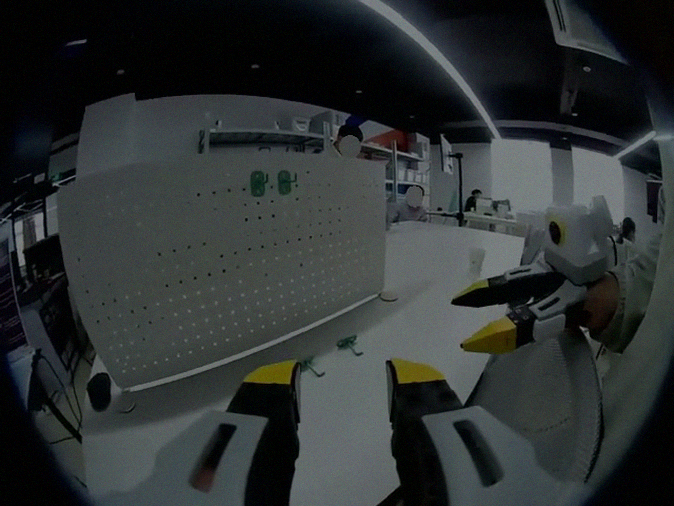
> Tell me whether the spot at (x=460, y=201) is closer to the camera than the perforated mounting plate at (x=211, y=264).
No.
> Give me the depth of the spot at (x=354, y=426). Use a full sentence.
The distance between the lens and the spot at (x=354, y=426) is 9.4 inches.
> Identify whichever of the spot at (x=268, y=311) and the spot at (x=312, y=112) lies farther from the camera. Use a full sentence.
Out of the spot at (x=268, y=311) and the spot at (x=312, y=112), the one further from the camera is the spot at (x=312, y=112).
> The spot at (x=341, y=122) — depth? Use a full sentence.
The distance from the camera to the spot at (x=341, y=122) is 112.4 inches.
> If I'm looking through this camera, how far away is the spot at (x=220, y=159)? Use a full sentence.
Measured from the camera, the spot at (x=220, y=159) is 11.3 inches away.
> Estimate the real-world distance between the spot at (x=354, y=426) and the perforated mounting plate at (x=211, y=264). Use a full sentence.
distance from the spot at (x=354, y=426) to the perforated mounting plate at (x=211, y=264) is roughly 12.7 inches
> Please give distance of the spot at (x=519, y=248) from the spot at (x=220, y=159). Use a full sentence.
Measured in 3D, the distance from the spot at (x=519, y=248) to the spot at (x=220, y=159) is 61.2 inches.
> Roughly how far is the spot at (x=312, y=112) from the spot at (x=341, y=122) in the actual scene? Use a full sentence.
The spot at (x=312, y=112) and the spot at (x=341, y=122) sit about 23.7 inches from each other.
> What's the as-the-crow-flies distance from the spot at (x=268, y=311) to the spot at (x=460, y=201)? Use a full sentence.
The spot at (x=268, y=311) and the spot at (x=460, y=201) sit about 87.3 inches from each other.
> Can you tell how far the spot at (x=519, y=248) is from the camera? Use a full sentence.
From the look of it, the spot at (x=519, y=248) is 42.8 inches from the camera.
